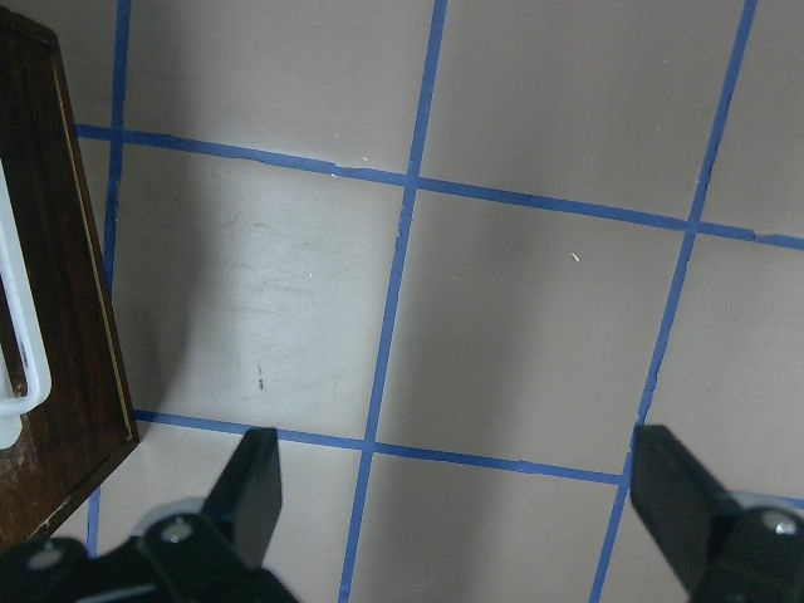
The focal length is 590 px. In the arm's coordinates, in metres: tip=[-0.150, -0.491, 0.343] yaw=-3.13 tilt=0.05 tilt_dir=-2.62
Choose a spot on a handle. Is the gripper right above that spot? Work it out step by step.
Handle: at (34, 390)
Spot straight below the gripper: (417, 273)
Error right in the picture: about -0.222 m
Error up in the picture: about -0.038 m
Picture right, in the arm's axes = (cos(yaw), sin(yaw)) = (cos(-3.13), sin(-3.13)) = (-1.000, -0.012)
Picture up, in the arm's axes = (-sin(yaw), cos(yaw)) = (0.012, -1.000)
Move = error right * picture right + error up * picture up = -0.222 * (-1.000, -0.012) + (-0.038) * (0.012, -1.000) = (0.222, 0.041) m
Target = tip + move = (-0.150, -0.491) + (0.222, 0.041) = (0.072, -0.450) m
Distance to move = sqrt(0.222^2 + 0.041^2) = 0.226 m
Lined up (within 0.02 m)? 0.226 >= 0.02, so no
